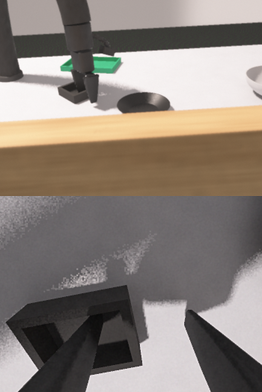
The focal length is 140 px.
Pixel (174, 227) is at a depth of 10.6 centimeters.
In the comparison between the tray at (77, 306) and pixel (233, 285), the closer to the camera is the tray at (77, 306).
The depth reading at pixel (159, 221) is 10.4 centimeters.
